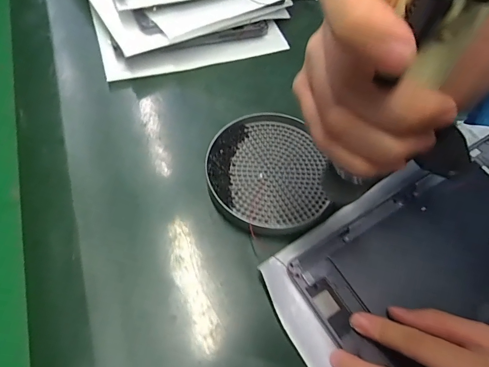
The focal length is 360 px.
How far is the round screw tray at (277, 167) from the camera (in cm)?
31.9
